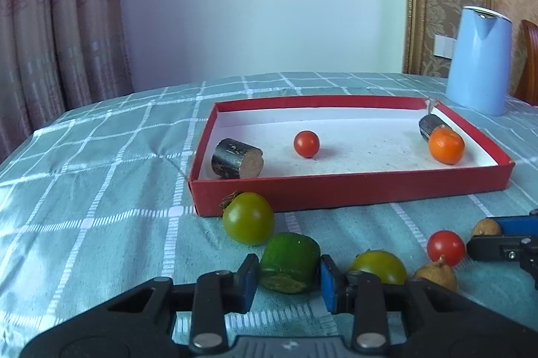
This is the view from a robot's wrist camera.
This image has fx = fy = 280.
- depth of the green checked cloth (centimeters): 20.6
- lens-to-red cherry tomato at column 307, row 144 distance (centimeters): 26.9
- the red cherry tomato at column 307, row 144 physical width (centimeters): 2.6
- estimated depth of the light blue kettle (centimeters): 43.4
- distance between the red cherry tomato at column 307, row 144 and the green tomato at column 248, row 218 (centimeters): 12.4
